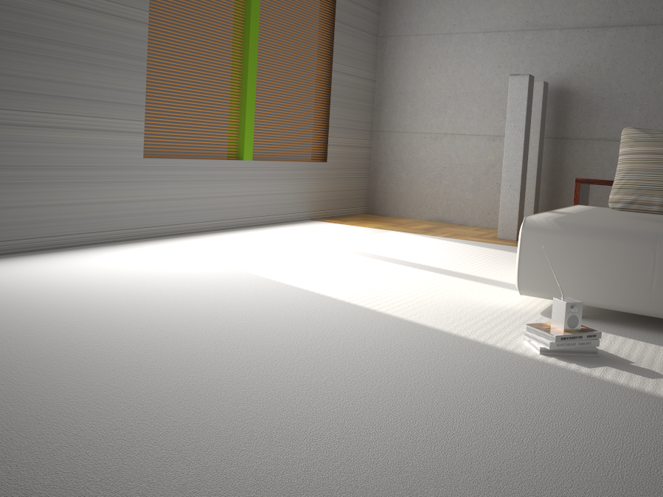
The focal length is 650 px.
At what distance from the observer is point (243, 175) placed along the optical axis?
6336mm

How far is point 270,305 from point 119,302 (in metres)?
0.76

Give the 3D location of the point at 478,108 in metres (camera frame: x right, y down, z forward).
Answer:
(1.76, -1.67, 7.67)

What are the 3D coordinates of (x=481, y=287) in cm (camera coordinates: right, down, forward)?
(96, 25, 420)

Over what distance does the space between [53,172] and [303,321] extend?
246 centimetres

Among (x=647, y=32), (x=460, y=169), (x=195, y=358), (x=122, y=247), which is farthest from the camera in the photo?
(x=460, y=169)

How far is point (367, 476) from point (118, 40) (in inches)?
164

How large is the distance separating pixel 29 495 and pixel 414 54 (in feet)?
24.1

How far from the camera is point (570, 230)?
3456 millimetres

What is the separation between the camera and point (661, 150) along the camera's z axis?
14.6 ft

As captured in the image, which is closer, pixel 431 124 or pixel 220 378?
pixel 220 378

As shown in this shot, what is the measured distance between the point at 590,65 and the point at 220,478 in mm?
6648

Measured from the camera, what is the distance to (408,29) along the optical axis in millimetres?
8031

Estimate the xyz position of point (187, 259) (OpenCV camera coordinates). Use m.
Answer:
(-1.01, 0.07, 4.60)

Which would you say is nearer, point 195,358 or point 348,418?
point 348,418

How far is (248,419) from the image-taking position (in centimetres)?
204

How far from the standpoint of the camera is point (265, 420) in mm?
2030

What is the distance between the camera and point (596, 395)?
241 cm

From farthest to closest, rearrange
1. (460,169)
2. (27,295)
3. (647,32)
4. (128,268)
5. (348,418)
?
(460,169), (647,32), (128,268), (27,295), (348,418)

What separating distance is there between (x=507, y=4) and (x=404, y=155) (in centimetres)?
219

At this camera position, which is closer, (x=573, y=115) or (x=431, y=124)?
(x=573, y=115)

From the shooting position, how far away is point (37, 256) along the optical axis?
4364 mm

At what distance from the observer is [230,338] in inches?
111
